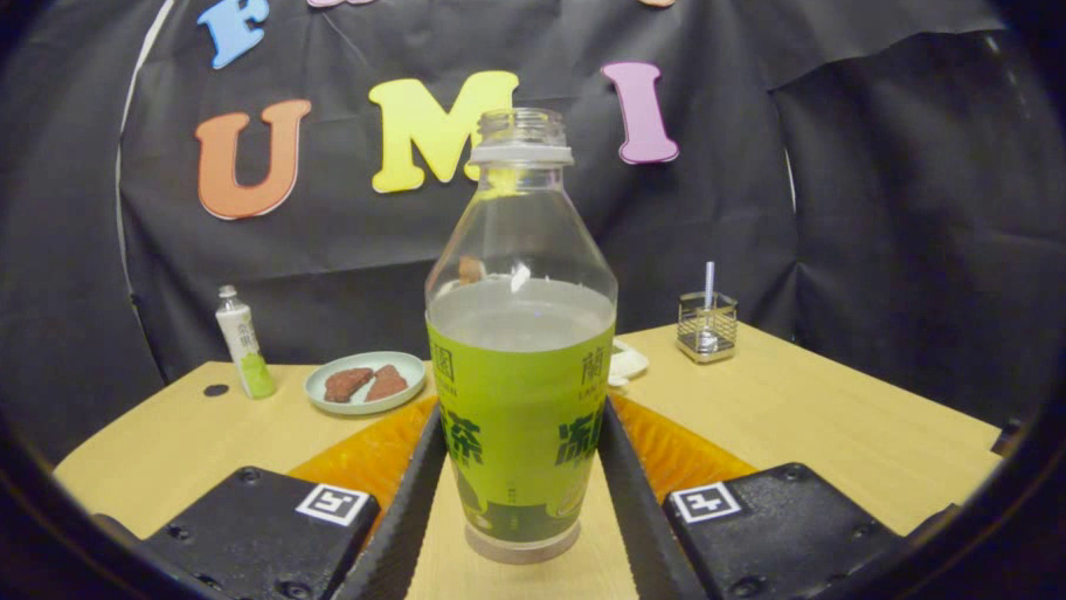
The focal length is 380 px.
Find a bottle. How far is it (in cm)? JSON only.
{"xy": [523, 289], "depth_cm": 10.0}
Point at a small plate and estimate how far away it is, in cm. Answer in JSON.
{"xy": [372, 359], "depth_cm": 58.8}
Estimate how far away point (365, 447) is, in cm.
9.7
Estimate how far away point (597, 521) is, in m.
0.225
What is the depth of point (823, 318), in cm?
76.0
